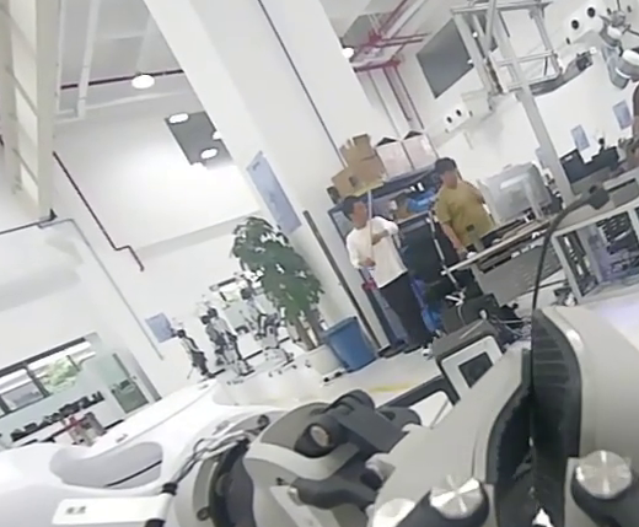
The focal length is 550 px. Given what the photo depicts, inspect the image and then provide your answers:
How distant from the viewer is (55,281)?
26.004ft

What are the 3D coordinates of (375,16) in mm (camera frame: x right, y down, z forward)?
(792, -3028, 7497)

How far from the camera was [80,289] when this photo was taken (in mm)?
7917

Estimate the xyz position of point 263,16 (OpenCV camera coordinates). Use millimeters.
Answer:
(-354, -2125, 5693)

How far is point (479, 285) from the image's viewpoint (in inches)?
165.97

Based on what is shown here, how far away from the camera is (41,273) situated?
311.25 inches

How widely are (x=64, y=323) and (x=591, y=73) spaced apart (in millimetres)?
6411

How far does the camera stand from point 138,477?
311 mm

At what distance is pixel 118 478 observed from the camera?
1.025ft

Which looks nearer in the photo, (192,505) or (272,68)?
(192,505)

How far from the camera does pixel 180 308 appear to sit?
762.2 cm

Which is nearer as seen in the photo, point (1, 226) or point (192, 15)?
point (192, 15)

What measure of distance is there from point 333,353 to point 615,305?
3.04 m

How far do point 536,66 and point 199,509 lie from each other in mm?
5036

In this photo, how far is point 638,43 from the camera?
11.124 feet

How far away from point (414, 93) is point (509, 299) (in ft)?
13.13

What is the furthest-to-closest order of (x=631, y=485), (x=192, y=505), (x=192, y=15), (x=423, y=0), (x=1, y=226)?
1. (x=1, y=226)
2. (x=423, y=0)
3. (x=192, y=15)
4. (x=192, y=505)
5. (x=631, y=485)

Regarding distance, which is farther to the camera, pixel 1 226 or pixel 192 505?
pixel 1 226

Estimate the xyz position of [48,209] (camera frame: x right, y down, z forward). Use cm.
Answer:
(-278.9, -50.0, 793.5)

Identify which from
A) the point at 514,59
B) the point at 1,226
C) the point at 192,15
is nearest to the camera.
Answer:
the point at 514,59

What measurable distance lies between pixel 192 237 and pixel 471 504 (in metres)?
7.79

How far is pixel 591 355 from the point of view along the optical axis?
0.296ft

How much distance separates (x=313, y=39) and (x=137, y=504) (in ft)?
19.43
